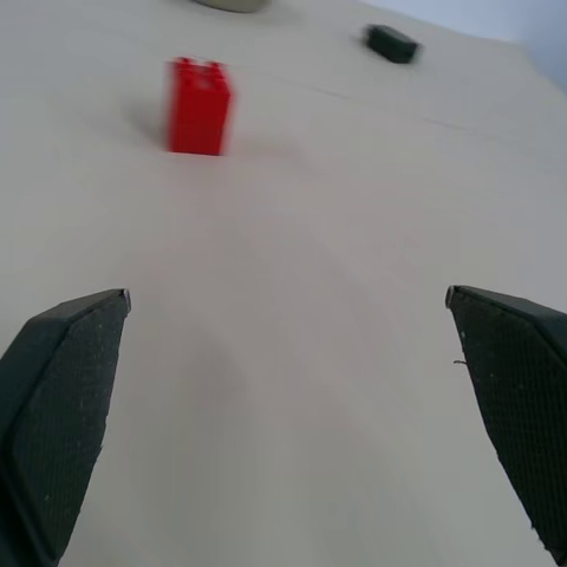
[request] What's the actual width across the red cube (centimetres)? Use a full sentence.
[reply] Width-wise, the red cube comes in at 3.1 cm.
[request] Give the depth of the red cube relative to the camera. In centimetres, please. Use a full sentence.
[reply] The red cube has a depth from the camera of 23.5 cm.
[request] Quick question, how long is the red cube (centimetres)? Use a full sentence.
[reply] Measured end to end, the red cube is approximately 4.7 cm.
